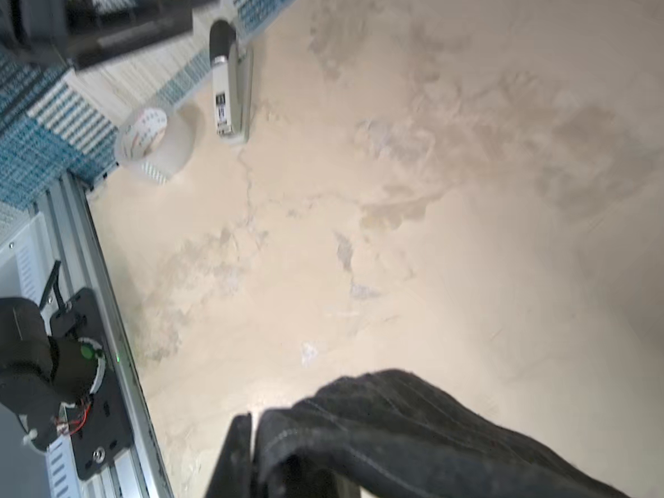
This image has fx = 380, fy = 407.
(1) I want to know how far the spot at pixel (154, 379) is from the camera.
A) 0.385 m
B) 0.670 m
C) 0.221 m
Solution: A
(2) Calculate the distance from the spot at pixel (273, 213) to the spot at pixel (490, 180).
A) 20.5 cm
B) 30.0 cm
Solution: A
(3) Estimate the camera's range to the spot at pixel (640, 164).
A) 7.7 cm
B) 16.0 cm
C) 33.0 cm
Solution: C
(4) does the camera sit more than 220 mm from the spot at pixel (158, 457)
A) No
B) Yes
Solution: B
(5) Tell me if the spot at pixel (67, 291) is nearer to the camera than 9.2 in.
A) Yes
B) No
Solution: B
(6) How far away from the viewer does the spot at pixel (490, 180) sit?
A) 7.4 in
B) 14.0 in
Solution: B
